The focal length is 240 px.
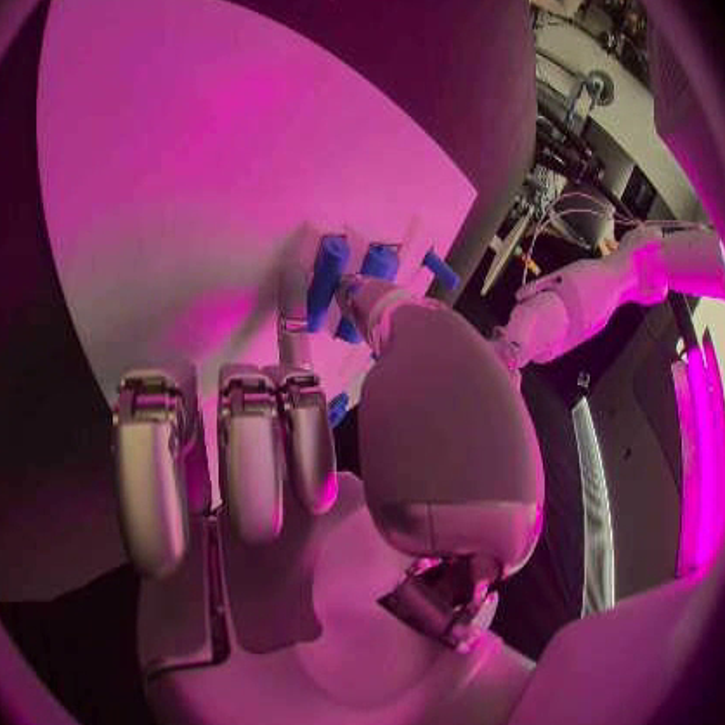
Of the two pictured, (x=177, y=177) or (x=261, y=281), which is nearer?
(x=177, y=177)

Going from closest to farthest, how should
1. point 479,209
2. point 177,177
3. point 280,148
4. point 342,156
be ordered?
1. point 177,177
2. point 280,148
3. point 342,156
4. point 479,209

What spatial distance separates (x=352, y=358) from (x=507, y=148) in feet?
1.19

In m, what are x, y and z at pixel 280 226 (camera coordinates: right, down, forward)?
(-0.039, -0.053, 0.101)

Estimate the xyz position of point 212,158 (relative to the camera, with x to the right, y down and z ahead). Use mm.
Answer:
(-52, -58, 59)

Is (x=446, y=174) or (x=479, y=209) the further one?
(x=479, y=209)

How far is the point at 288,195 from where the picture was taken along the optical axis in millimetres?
93

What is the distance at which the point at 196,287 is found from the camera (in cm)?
8.5

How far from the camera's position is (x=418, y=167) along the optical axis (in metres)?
0.15

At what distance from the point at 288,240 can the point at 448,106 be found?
5.95 inches

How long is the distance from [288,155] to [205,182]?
37 millimetres

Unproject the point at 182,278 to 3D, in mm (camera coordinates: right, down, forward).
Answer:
(-75, -28, 77)

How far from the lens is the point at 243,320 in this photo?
0.12 metres

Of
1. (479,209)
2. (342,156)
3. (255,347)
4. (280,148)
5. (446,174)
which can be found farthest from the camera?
(479,209)

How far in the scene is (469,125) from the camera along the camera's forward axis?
0.542ft

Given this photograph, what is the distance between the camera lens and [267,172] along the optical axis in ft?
0.26

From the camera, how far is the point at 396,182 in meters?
0.14

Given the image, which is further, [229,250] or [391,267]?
[391,267]

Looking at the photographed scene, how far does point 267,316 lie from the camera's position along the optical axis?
0.435 ft

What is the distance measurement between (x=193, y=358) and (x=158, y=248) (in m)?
0.06

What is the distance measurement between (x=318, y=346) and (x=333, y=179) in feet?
0.38

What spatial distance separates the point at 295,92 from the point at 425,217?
0.549 ft

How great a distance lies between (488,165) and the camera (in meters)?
0.26
